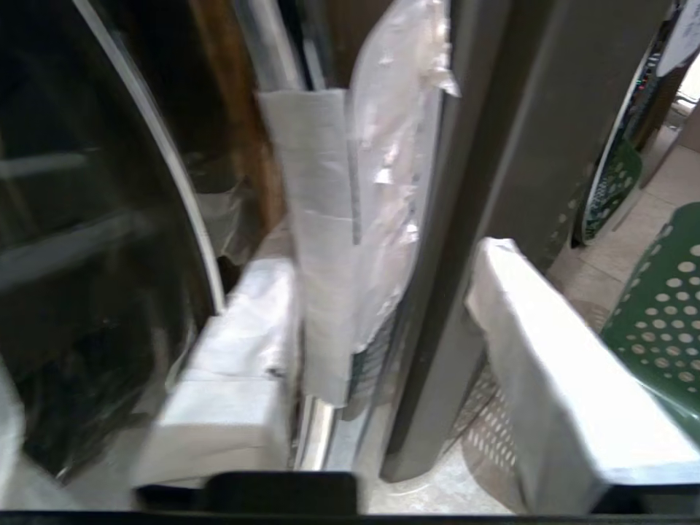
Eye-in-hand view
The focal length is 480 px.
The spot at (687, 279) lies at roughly 61.8 cm from the camera.
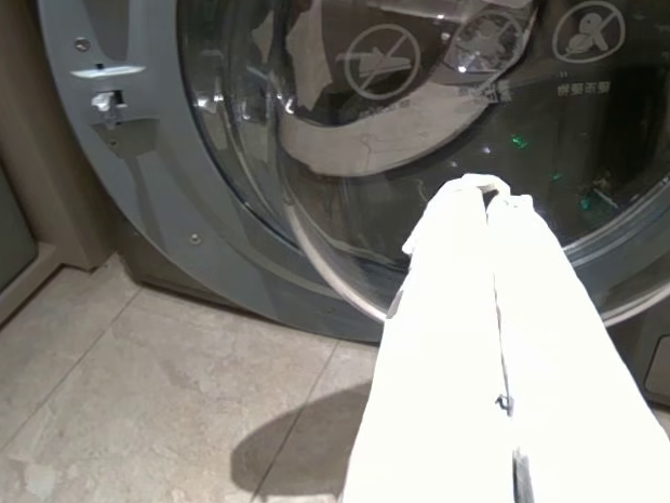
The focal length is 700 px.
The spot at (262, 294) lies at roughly 55.9 cm from the camera.
